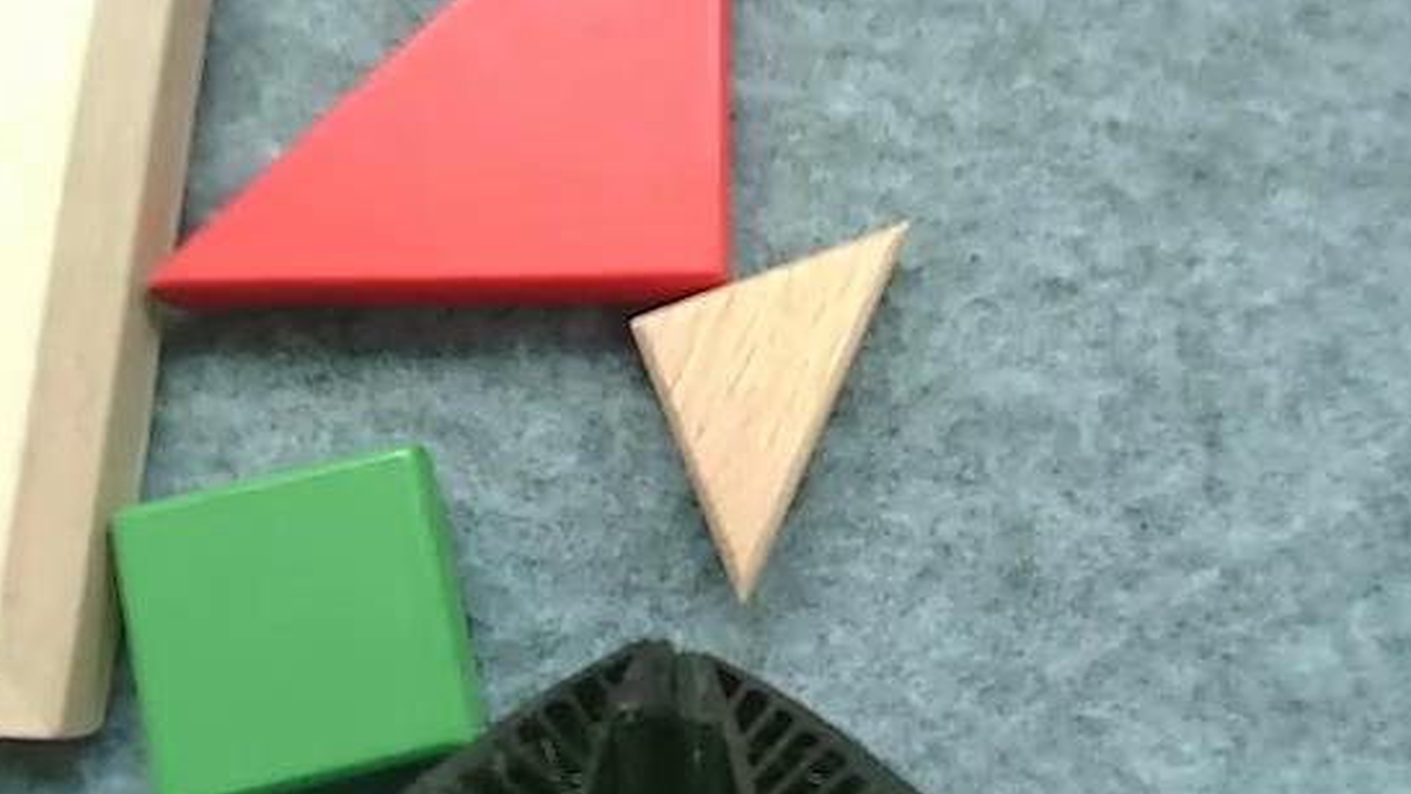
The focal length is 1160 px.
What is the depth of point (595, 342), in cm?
14.3
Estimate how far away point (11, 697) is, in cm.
12.7
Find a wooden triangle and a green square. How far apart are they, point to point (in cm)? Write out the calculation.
Wooden triangle: at (766, 376), depth ≈ 13.1 cm
Green square: at (290, 622), depth ≈ 12.8 cm
Difference in the image plane ≈ 5.9 cm
Depth difference = 13.1 - 12.8 = 0.3 cm
Distance = √(difference in the image plane² + depth difference²) = √(5.9² + 0.3²) = 5.9 cm
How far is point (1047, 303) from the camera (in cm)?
14.4
